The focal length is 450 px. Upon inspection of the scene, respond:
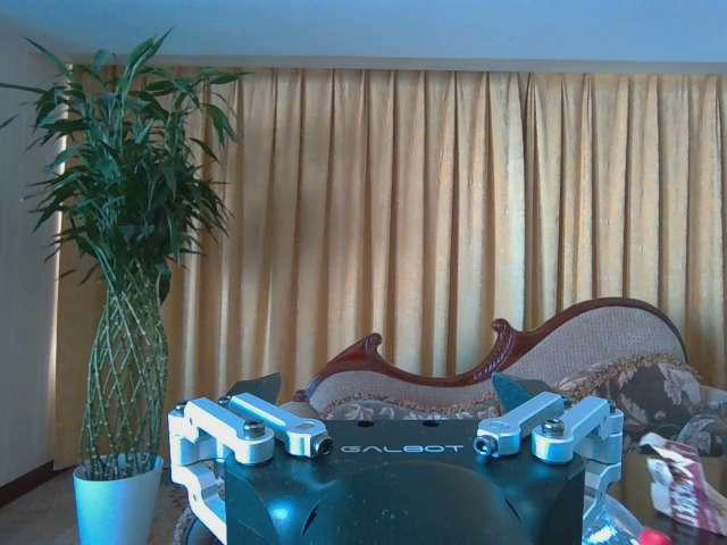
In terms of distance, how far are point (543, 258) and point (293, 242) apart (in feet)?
4.647

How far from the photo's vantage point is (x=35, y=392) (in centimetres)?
238.8

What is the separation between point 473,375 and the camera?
1.957m

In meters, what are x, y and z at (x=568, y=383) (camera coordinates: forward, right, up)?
(1.734, 0.789, -0.407)

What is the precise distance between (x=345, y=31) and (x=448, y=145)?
0.817 meters

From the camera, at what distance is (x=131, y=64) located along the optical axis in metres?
1.733

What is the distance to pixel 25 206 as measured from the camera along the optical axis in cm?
229.0

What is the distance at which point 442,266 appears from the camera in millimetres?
2503

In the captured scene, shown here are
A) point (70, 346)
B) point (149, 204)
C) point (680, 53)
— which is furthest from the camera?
point (70, 346)

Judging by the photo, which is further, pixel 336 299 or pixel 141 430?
pixel 336 299

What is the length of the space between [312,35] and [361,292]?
1.325m

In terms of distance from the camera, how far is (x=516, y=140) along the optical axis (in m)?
2.477

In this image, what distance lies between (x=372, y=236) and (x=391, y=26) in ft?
3.432

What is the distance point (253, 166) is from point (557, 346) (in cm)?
184.7

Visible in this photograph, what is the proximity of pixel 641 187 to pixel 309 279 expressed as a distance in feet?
6.409

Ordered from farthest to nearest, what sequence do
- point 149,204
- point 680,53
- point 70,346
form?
point 70,346 → point 680,53 → point 149,204

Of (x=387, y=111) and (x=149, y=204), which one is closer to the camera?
(x=149, y=204)

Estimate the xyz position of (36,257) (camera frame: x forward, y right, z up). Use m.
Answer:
(2.368, -1.754, 0.115)

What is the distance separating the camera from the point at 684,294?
251.2 centimetres

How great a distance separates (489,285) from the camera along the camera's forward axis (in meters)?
2.519

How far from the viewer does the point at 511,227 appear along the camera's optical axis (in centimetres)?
247.0

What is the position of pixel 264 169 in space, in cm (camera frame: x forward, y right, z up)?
(255.1, -57.9, 62.2)

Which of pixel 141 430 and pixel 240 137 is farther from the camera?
pixel 240 137
